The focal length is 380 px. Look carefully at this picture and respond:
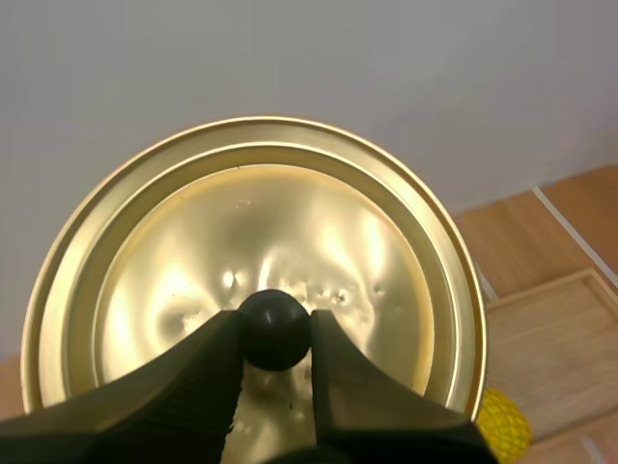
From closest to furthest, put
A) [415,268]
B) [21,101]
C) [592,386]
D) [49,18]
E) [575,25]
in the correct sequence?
1. [415,268]
2. [49,18]
3. [21,101]
4. [575,25]
5. [592,386]

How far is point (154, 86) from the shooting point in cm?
26.7

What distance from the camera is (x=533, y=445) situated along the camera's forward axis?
388mm

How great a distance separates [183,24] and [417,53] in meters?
0.19

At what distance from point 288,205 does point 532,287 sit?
46.6 centimetres

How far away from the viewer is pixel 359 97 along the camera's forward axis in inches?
13.36

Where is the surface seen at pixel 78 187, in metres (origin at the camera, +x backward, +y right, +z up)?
(-0.314, -0.200, 0.037)

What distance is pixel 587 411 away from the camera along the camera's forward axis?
1.346 feet

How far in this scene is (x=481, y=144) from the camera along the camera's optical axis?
459 mm

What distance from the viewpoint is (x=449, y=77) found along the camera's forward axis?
14.07 inches

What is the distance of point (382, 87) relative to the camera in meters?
0.34

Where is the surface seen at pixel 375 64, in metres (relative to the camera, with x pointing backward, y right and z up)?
(-0.317, 0.050, 0.141)

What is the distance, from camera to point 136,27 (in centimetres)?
23.3

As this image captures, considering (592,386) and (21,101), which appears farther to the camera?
(592,386)

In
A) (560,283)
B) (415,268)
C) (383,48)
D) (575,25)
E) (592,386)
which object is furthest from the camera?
(560,283)

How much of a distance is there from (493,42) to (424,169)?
0.16 meters

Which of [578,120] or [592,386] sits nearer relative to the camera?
[592,386]

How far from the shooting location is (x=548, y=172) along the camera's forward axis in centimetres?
57.7

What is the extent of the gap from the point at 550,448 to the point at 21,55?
1.843 ft

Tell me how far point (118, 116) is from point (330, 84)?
0.17 meters

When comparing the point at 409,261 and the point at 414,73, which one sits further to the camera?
the point at 414,73

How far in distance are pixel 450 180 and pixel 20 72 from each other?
453 mm

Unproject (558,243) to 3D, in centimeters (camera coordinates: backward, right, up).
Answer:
(-53.9, 35.2, -1.8)
